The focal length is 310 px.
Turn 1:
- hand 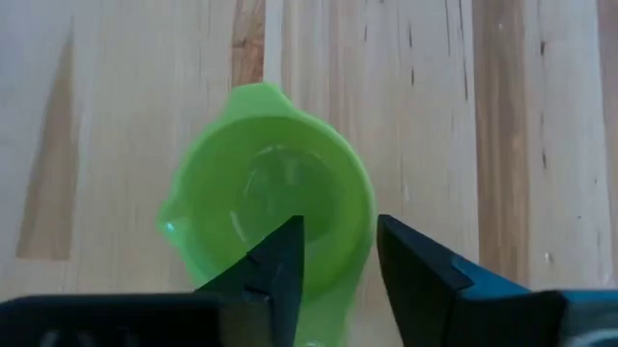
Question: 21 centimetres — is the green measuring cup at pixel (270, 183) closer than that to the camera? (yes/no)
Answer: Yes

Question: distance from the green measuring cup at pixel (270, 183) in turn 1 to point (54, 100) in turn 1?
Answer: 13 centimetres

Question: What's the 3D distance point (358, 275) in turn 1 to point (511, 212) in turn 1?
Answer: 6 centimetres

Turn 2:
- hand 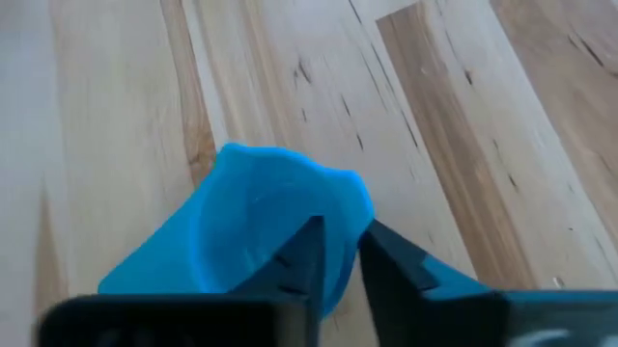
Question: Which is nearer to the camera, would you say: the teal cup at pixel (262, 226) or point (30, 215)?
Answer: The teal cup at pixel (262, 226)

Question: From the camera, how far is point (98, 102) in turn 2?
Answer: 17 centimetres

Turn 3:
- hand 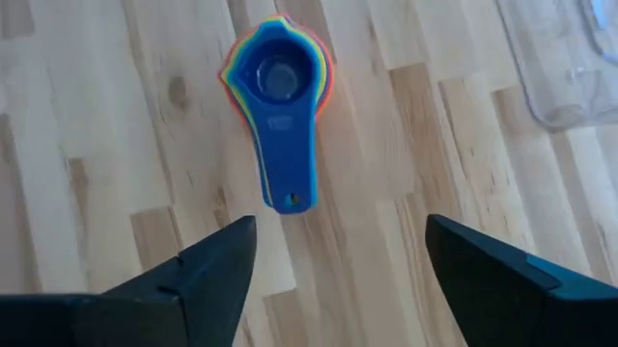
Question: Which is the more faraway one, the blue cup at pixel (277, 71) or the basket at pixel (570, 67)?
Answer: The basket

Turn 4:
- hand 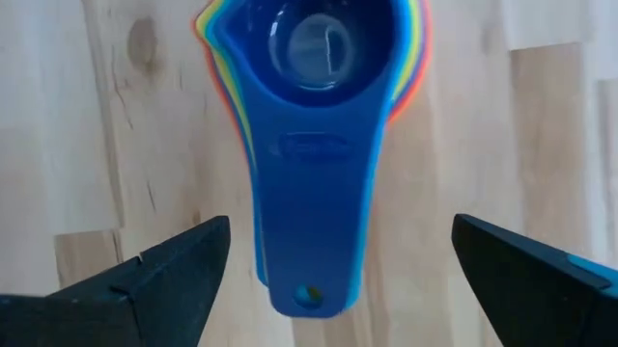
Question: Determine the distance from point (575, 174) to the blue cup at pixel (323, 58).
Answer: 16 centimetres

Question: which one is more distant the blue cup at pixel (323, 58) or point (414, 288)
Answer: Point (414, 288)

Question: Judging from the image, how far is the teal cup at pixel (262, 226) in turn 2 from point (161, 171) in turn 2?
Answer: 6 centimetres

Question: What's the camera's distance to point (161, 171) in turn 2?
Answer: 15 centimetres

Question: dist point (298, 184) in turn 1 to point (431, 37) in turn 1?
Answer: 8 centimetres

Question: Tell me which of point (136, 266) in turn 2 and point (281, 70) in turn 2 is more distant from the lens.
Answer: Point (281, 70) in turn 2

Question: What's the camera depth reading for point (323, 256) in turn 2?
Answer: 8 centimetres

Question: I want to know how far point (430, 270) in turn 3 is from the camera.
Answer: 29 centimetres

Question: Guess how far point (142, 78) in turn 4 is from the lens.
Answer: 17 centimetres

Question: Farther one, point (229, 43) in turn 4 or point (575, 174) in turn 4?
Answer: Point (575, 174) in turn 4

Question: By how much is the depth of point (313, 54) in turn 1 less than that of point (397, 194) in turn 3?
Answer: 15 centimetres

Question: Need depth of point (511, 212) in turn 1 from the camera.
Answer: 12 centimetres

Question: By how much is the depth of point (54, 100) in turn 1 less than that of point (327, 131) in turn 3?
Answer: 14 centimetres

